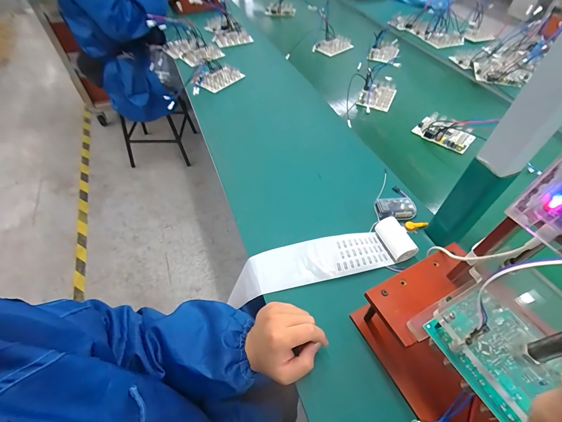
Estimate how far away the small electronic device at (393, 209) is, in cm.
52.9
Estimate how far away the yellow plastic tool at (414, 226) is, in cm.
50.9
